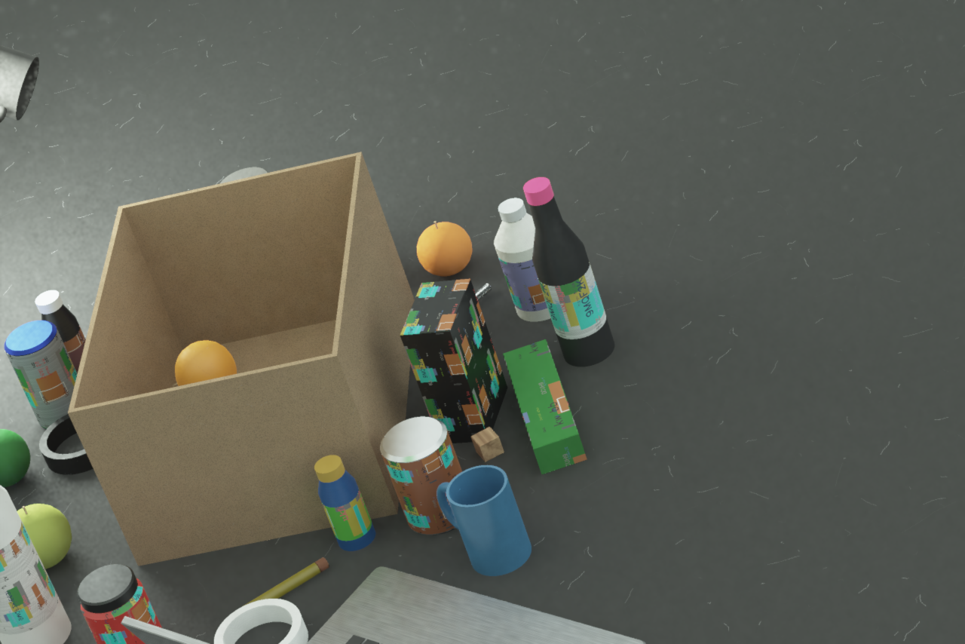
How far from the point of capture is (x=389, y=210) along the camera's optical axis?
354.1cm

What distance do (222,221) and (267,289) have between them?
109mm

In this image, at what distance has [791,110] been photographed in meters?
3.467

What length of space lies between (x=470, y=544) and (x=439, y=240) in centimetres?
56.5

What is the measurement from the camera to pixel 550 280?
308.8 cm

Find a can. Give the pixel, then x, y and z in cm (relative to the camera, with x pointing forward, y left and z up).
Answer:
[42, 369], at (329.0, 51.9, -5.6)

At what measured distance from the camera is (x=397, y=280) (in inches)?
129.17

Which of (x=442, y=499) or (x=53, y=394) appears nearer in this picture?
(x=442, y=499)

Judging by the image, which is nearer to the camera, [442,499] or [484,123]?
[442,499]

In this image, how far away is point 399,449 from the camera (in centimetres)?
293.5

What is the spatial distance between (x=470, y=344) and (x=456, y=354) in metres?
0.040

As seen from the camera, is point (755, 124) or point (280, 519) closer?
point (280, 519)

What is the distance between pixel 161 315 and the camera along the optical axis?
3345 mm

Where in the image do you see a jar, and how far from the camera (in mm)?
(114, 602), 2886 mm

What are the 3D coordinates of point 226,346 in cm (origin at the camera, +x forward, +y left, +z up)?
(338.5, 31.1, -3.0)

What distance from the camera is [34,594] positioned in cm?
296.3

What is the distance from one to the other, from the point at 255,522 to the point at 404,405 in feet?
0.795

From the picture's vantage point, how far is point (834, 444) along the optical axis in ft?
9.574

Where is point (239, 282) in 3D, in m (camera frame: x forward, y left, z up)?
(3.338, 0.291, 0.047)
